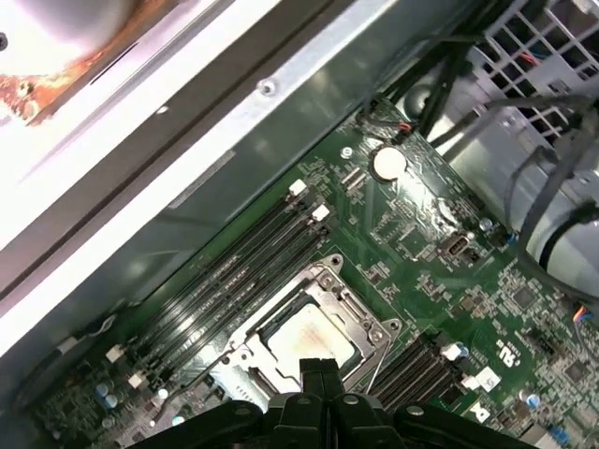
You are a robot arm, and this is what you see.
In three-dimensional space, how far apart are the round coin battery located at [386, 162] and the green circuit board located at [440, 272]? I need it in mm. 79
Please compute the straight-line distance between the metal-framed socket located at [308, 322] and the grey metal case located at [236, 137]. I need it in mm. 162
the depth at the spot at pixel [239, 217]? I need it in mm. 231
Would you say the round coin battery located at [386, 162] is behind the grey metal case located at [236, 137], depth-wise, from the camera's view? Yes.
